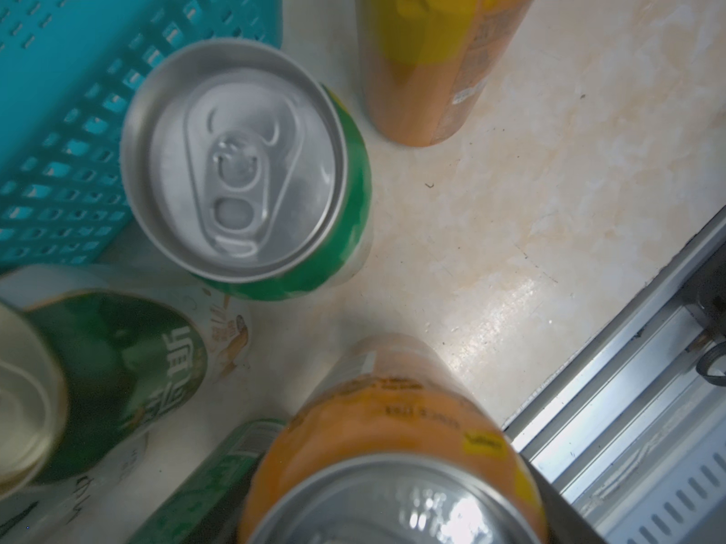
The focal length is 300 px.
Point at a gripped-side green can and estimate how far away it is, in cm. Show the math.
Position in the image: (245, 167)
Edges: (122, 172), (369, 166)
Size in pixels = sqrt((369 - 122)**2 + (172 - 166)**2) = 247 px
Actual size ~ 5.9 cm
Depth = focal length * actual size / size in pixels = 300 * 5.9 / 247 = 7.2 cm
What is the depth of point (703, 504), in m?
0.20
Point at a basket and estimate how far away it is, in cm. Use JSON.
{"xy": [42, 66], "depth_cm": 7.9}
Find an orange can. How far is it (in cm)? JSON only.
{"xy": [393, 412], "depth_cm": 6.4}
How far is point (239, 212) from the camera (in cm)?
7.5
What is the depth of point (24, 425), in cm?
7.6
